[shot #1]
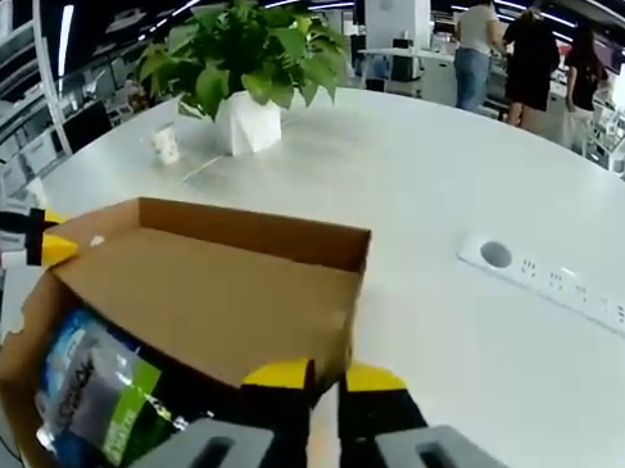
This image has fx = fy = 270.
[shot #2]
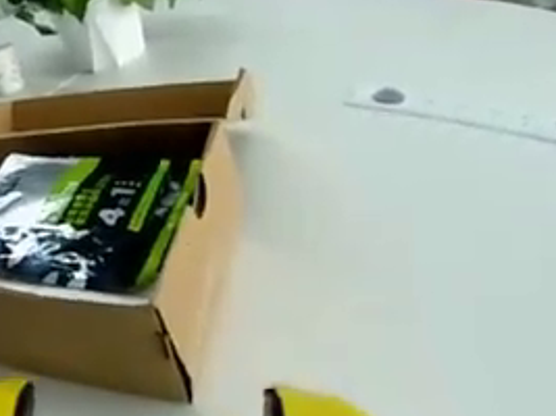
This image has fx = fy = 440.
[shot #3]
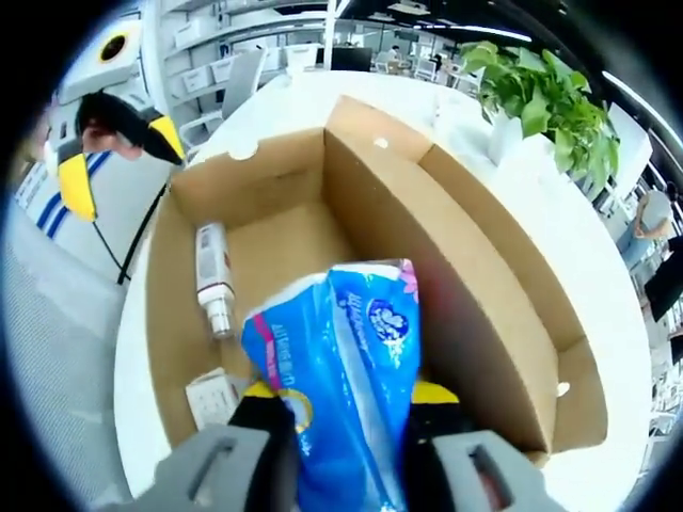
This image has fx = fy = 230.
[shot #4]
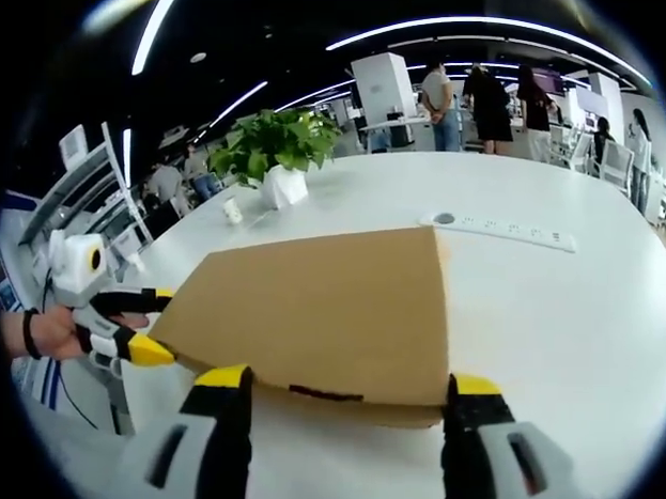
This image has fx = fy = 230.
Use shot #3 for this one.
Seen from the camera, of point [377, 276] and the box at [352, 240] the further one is the box at [352, 240].
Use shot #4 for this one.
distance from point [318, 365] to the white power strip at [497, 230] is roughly 350 millimeters
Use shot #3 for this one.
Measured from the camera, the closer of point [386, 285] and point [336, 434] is point [336, 434].
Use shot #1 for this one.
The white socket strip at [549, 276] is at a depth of 222 millimeters.
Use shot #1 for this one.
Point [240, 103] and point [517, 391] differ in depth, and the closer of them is point [517, 391].
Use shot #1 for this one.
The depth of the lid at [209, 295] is 182 millimeters.
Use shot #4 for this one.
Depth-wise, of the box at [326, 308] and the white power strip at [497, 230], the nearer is the box.
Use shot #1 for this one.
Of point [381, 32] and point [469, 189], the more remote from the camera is point [381, 32].
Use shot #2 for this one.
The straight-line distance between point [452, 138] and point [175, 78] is 384 millimeters.
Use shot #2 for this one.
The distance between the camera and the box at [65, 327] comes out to 185 millimeters.
